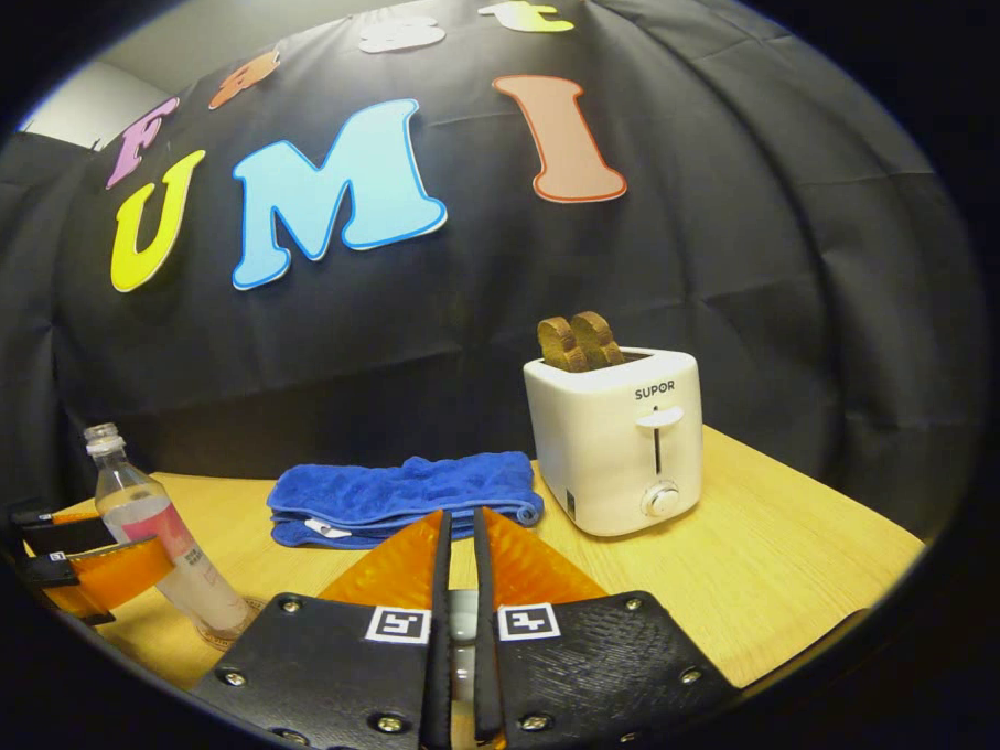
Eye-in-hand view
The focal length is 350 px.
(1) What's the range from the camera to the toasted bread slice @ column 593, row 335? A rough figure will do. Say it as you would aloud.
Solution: three hundred thirty millimetres
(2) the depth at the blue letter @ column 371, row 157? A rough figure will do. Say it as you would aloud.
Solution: four hundred forty-three millimetres
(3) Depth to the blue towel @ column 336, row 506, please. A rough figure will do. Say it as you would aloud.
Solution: three hundred seventy-five millimetres
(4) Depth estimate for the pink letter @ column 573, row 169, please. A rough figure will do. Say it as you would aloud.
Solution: four hundred forty-nine millimetres
